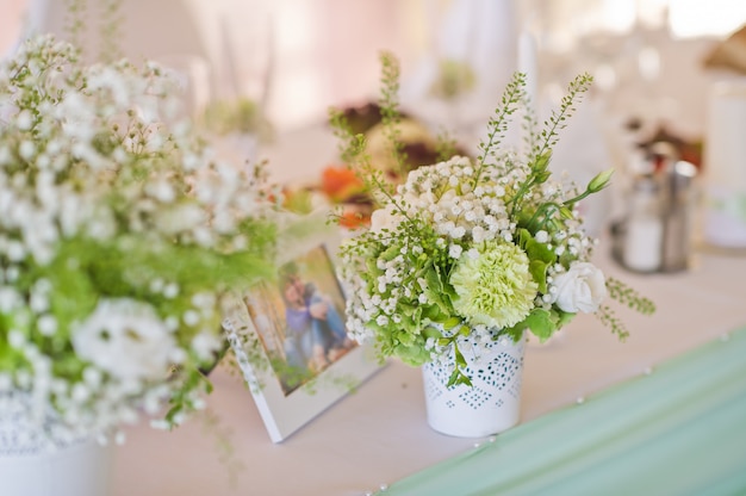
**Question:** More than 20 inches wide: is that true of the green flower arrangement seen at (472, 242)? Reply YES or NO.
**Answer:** NO

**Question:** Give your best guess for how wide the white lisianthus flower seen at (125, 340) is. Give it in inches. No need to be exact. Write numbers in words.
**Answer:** two inches

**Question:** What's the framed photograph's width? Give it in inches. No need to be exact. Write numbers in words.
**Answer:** six inches

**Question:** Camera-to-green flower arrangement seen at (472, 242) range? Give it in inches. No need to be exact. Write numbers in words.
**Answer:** forty-one inches

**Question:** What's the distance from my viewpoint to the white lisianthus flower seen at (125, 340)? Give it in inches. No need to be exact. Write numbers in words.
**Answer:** thirty-four inches

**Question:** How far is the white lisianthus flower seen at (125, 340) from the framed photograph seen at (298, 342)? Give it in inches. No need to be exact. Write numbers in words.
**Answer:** twelve inches

